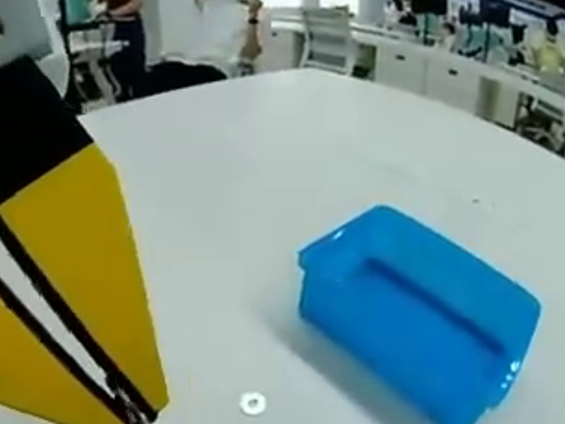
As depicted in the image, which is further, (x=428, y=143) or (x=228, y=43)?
(x=228, y=43)

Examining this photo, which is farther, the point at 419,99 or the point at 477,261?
the point at 419,99

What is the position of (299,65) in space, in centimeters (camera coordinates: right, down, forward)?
(18.0, -111.6, 288.7)

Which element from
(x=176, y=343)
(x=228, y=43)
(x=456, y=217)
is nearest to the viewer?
(x=176, y=343)

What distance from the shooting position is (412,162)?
0.586 metres

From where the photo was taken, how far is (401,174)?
1.769 feet

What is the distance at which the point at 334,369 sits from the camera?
0.252 m

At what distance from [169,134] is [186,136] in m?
0.029

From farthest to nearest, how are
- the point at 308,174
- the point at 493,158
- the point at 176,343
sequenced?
1. the point at 493,158
2. the point at 308,174
3. the point at 176,343

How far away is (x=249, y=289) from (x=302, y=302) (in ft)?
0.162

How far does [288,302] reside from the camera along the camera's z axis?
0.302 meters

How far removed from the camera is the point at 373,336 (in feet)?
0.794

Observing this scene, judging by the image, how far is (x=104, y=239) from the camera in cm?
5.8

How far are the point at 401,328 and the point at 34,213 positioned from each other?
0.927 ft

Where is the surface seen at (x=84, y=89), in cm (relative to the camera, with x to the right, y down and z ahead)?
(-110.1, -74.6, 199.1)

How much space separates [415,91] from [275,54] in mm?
1140

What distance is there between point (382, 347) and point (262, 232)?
0.180 m

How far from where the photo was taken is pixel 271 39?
2.881 meters

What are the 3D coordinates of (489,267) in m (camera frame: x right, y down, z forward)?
(0.169, 0.037, 0.279)

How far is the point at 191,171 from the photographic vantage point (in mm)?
485

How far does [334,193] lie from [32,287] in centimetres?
34.3

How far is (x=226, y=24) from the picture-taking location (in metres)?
2.023
